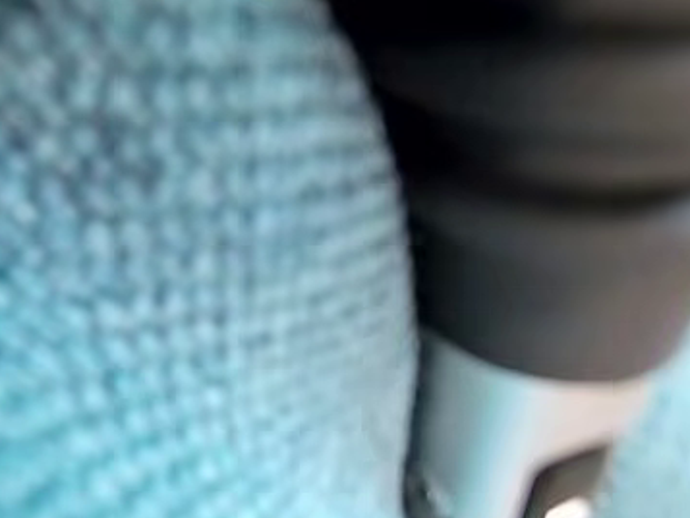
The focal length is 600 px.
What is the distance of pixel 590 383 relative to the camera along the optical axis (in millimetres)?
64

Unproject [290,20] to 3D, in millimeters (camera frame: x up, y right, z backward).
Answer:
(19, -4, -47)

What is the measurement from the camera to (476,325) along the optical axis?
6.5cm

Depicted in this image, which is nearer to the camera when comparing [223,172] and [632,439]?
[223,172]

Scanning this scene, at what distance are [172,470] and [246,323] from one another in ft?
0.035

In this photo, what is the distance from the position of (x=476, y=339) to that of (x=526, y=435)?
1.1 centimetres

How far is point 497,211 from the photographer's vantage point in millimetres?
54

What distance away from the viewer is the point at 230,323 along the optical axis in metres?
0.042

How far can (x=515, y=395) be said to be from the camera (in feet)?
0.217

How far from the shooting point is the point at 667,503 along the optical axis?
0.106 m

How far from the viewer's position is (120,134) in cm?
4.2

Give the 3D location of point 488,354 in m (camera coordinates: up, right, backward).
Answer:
(-0.010, 0.015, -0.069)

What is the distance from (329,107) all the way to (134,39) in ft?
0.056

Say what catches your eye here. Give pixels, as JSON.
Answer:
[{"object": "blue weave", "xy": [10, 331]}]

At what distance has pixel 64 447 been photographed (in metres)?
0.034

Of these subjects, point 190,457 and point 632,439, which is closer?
point 190,457

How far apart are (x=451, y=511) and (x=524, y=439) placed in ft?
0.050

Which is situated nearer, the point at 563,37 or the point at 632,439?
the point at 563,37
